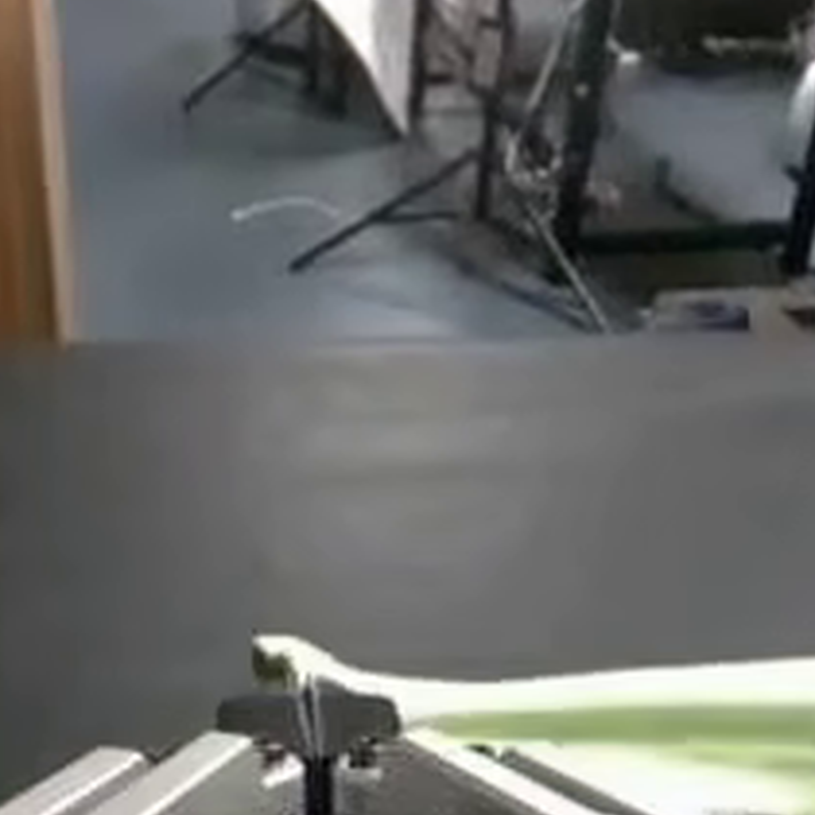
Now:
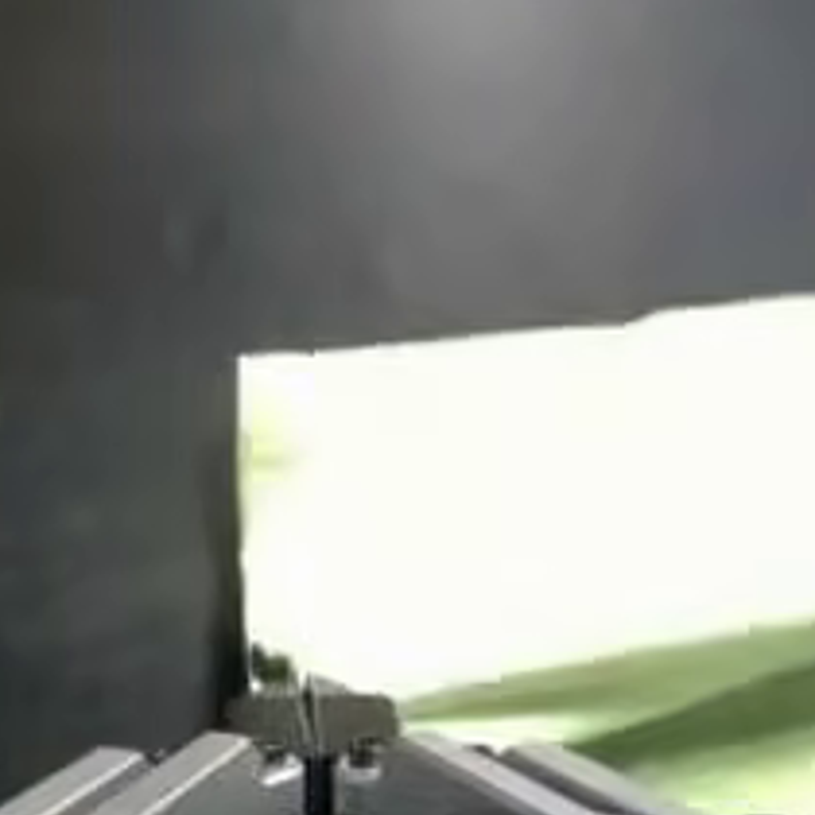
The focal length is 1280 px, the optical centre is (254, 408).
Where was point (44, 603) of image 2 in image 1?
out of view
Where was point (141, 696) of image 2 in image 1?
out of view
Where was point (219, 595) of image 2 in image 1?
out of view
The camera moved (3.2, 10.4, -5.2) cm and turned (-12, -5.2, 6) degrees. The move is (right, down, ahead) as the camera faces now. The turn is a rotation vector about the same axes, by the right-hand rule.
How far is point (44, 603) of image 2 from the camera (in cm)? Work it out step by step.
In image 1: out of view, so can't triangulate
Depth by eye ≈ 30.0 cm
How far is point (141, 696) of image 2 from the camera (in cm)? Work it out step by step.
In image 1: out of view, so can't triangulate
Depth by eye ≈ 27.8 cm
